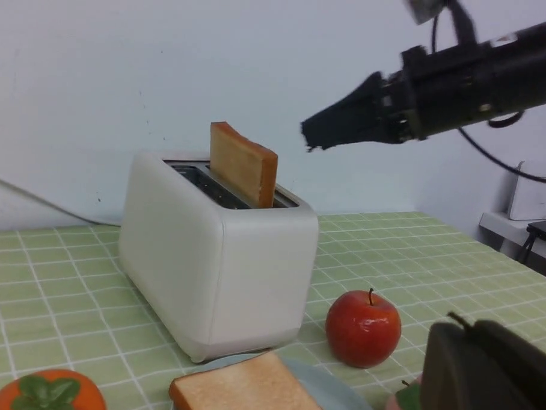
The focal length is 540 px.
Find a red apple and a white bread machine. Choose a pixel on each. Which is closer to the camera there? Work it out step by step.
Red apple: pixel (362, 324), depth: about 56.3 cm
White bread machine: pixel (216, 254), depth: about 47.7 cm
Depths: 47.7 < 56.3
Answer: white bread machine
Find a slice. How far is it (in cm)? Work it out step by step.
Pixel: (245, 396)
Edge pixels: (169, 392), (308, 392)
Apparent size = 308 - 169 = 139 px
Real size: about 11.9 cm
Depth = focal length * real size / apparent size = 540 * 11.9 / 139 = 46.2 cm
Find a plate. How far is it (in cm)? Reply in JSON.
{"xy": [344, 405], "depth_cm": 51.0}
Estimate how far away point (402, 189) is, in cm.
113.0
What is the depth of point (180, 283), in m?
0.52
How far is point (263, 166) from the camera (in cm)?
52.4
